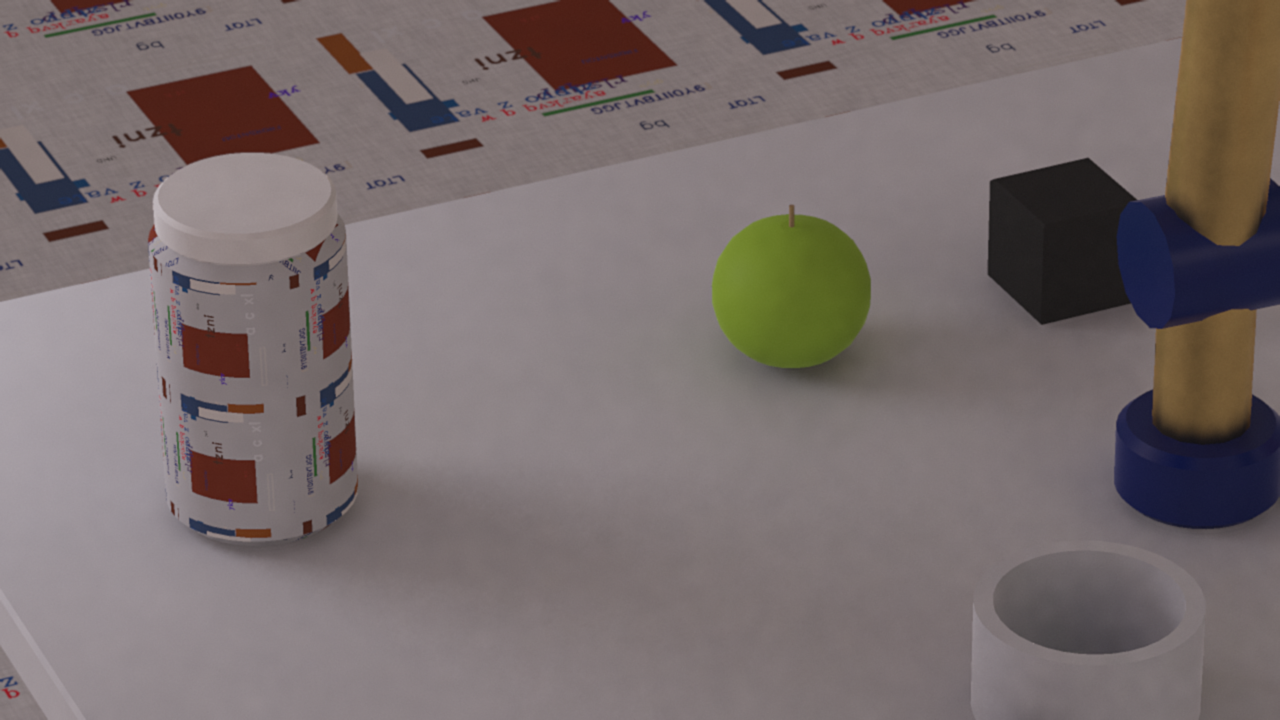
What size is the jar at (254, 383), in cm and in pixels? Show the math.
True size ~ 16.5 cm
Edge pixels: (243, 153), (262, 545)
Size in the image = sqrt((262 - 243)**2 + (545 - 153)**2) = 392 px
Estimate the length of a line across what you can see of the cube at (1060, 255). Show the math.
True size ~ 7.5 cm
Edge pixels: (1059, 320), (1063, 163)
Size in the image = sqrt((1063 - 1059)**2 + (320 - 163)**2) = 157 px
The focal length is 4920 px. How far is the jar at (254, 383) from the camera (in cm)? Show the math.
Depth = focal length * true size / size in the image = 4920 * 16.5 / 392 = 207.1 cm
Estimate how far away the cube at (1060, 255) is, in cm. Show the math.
Depth = focal length * true size / size in the image = 4920 * 7.5 / 157 = 235.0 cm
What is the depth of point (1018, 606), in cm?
197.1
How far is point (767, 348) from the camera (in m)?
2.168
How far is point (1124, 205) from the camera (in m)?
2.215
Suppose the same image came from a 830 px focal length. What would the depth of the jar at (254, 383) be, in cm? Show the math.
Depth = focal length * true size / size in the image = 830 * 16.5 / 392 = 34.9 cm
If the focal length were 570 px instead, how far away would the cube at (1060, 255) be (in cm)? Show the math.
Depth = focal length * true size / size in the image = 570 * 7.5 / 157 = 27.2 cm
